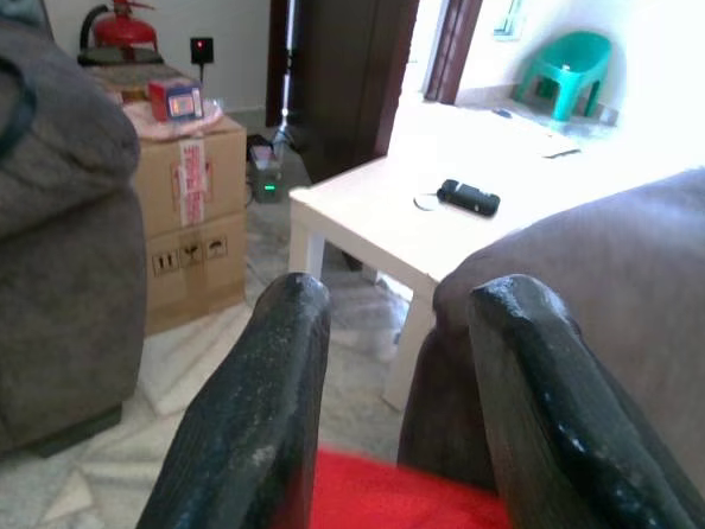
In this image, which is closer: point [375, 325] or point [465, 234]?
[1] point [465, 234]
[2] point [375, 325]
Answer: 1
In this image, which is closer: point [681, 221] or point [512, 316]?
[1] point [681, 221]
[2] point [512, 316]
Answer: 2
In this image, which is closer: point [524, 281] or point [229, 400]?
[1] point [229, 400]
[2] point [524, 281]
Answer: 1
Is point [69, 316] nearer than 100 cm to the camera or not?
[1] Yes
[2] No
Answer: 1
